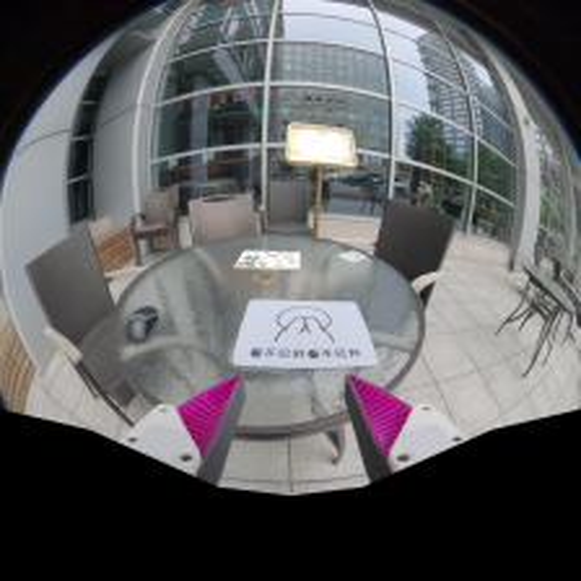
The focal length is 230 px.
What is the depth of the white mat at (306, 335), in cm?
47.2
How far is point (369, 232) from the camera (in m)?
3.087
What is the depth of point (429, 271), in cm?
115.7
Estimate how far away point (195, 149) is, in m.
2.592
